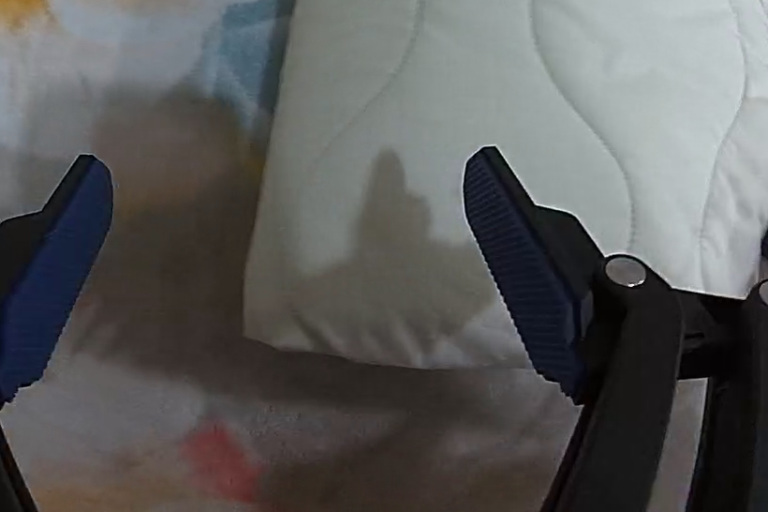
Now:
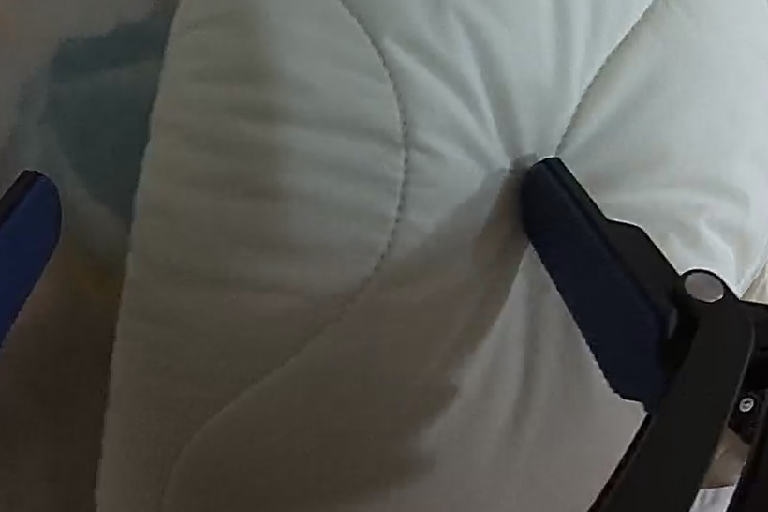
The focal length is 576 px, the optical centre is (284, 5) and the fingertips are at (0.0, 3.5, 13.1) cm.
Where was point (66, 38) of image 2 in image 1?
[231, 4]
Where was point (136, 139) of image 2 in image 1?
[276, 63]
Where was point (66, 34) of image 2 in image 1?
[231, 1]
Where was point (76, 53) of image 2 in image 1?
[238, 12]
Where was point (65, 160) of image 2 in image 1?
[233, 76]
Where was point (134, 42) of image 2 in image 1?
[275, 5]
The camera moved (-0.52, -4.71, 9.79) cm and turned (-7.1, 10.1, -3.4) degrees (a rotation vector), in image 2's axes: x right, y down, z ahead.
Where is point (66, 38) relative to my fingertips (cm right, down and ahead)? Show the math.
Match in image 1: (231, 4)
Lens distortion: small
With the camera's turn undone = (231, 4) rotated by (7.1, -10.1, 3.4) degrees = (127, -76)
Shift in y = -76 - 38 = -114 px
Pixels from centre = -76 - 5 = -81 px
Depth = (focal length * move down - pixels from centre * move ahead) / shift = (576 * (-4.71) - (-81) * 9.79) / (-114) = (-2712.96 - (-792.99)) / (-114) = -1919.97 / (-114) = 16.8 cm
Right of the camera ~ -6.7 cm
Down from the camera ~ 1.0 cm
From the fingertips = (right, down, depth) - fingertips = (-6.7, 1.0, 16.8) - (0.0, 3.5, 13.1) = (-6.7, -2.5, 3.7) cm
Between the fingers? no
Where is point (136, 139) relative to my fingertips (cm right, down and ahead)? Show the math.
Match in image 1: (276, 63)
Lens distortion: small
With the camera's turn undone = (276, 63) rotated by (7.1, -10.1, 3.4) degrees = (172, -12)
Shift in y = -12 - 139 = -151 px
Pixels from centre = -12 - 5 = -17 px
Depth = (focal length * move down - pixels from centre * move ahead) / shift = (576 * (-4.71) - (-17) * 9.79) / (-151) = (-2712.96 - (-166.43)) / (-151) = -2546.53 / (-151) = 16.9 cm
Right of the camera ~ -4.5 cm
Down from the camera ~ 4.1 cm
From the fingertips = (right, down, depth) - fingertips = (-4.5, 4.1, 16.9) - (0.0, 3.5, 13.1) = (-4.5, 0.6, 3.8) cm
Between the fingers? no
